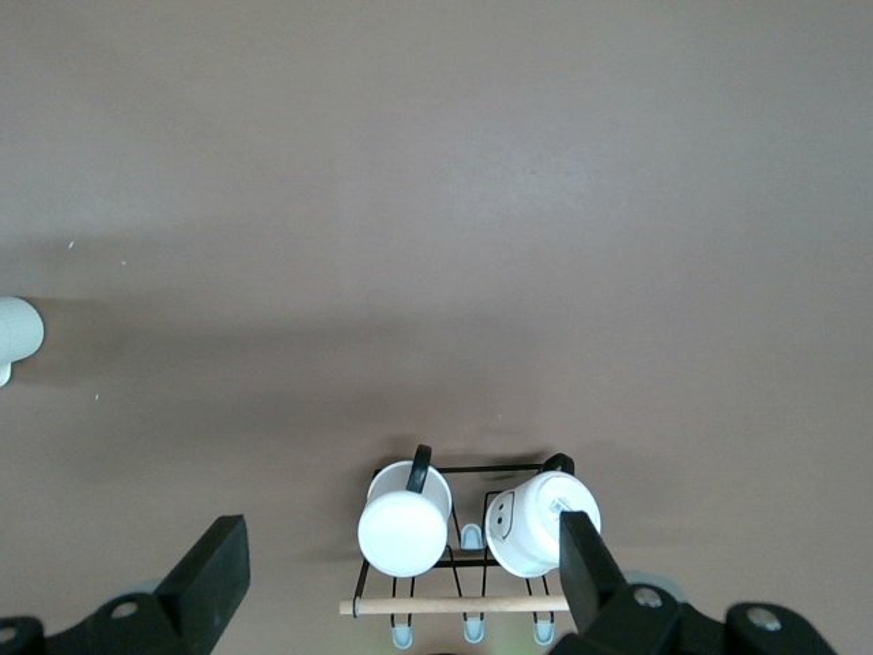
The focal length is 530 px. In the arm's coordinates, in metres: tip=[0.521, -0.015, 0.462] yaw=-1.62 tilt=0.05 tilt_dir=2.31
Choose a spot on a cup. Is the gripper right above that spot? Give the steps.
Cup: pixel (404, 519)
Where the gripper would land: (440, 321)
Offset right in the picture ≈ -0.034 m
Offset up in the picture ≈ -0.172 m
Picture right, in the arm's axes = (cos(yaw), sin(yaw)) = (cos(-1.62), sin(-1.62)) = (-0.049, -0.999)
Picture up, in the arm's axes = (-sin(yaw), cos(yaw)) = (0.999, -0.049)
Move = offset right · picture right + offset up · picture up = -0.034 · (-0.049, -0.999) + (-0.172) · (0.999, -0.049) = (-0.170, 0.042) m
Goal = tip + move = (0.521, -0.015) + (-0.170, 0.042) = (0.351, 0.027) m
Length of the move = √((-0.170)² + 0.042²) = 0.175 m
Lined up (within 0.02 m)? 0.175 ≥ 0.02, so no
